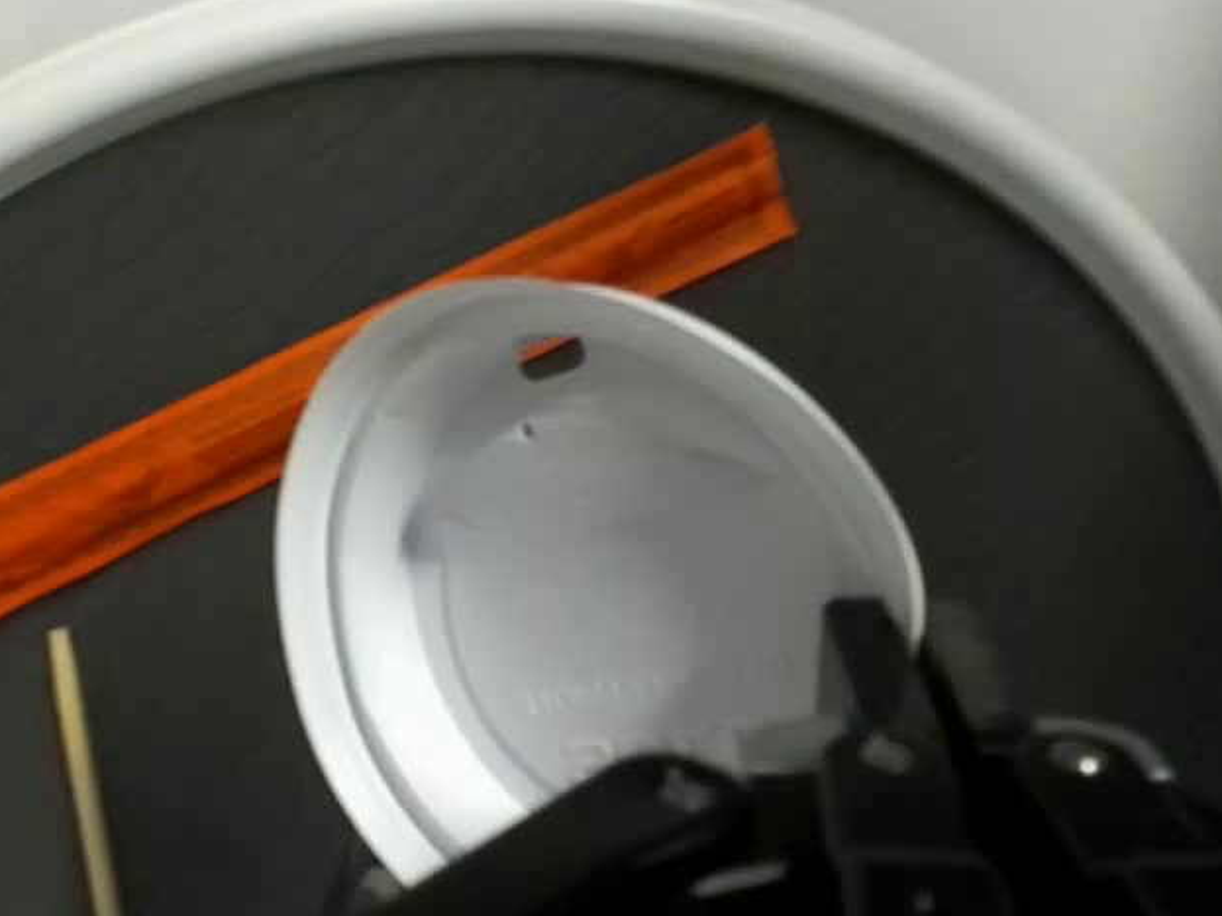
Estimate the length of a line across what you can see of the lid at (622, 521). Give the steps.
Physical span ≈ 7.5 cm
Opposite edges: (282, 629), (856, 448)
Span in pixels = √((856 - 282)² + (629 - 448)²) = 602 px
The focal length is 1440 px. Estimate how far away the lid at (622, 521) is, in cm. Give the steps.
Distance from the camera = focal length × physical span / span in pixels = 1440 × 7.5 / 602 = 17.9 cm
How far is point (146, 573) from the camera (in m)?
0.309
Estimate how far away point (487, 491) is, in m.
0.185
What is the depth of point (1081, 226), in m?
0.336
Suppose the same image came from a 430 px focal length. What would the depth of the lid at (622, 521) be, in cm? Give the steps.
Distance from the camera = focal length × physical span / span in pixels = 430 × 7.5 / 602 = 5.4 cm
